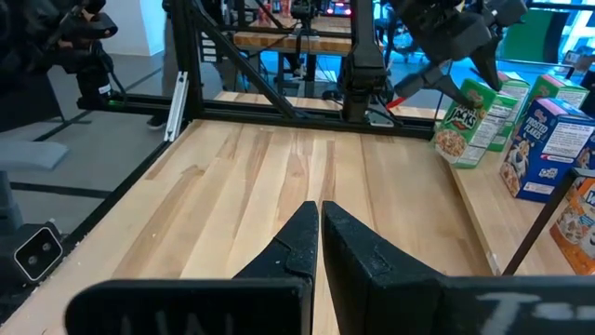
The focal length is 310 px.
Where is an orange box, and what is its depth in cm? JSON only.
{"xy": [573, 228], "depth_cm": 32.9}
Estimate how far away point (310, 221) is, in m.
0.087
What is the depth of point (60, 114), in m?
2.429
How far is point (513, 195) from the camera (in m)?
0.421
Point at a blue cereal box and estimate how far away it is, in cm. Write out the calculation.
Location: (556, 129)
Edges: (515, 197), (569, 105)
Apparent size = √((569 - 515)² + (197 - 105)²) = 107 px
Actual size ≈ 12.9 cm
Distance from the camera = focal length × actual size / apparent size = 310 × 12.9 / 107 = 37.4 cm
